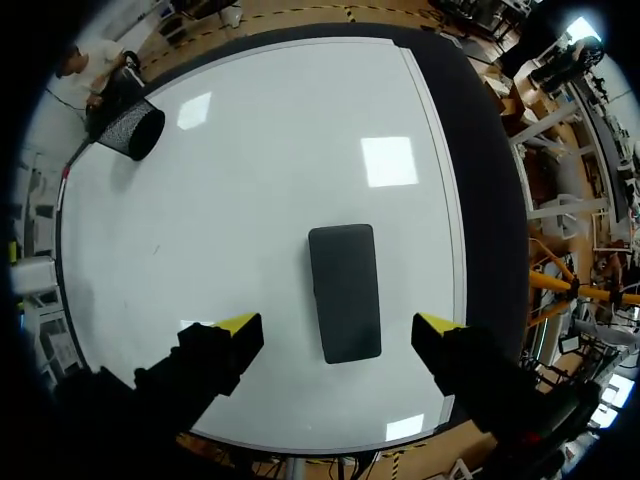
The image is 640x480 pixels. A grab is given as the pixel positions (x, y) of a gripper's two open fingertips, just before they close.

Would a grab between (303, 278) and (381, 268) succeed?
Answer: Yes

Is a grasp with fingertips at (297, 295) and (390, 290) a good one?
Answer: Yes

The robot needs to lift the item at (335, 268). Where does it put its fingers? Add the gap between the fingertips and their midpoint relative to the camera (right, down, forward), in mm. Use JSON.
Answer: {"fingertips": [[304, 294], [384, 285]], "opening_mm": 70, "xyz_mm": [10, 43, 177]}

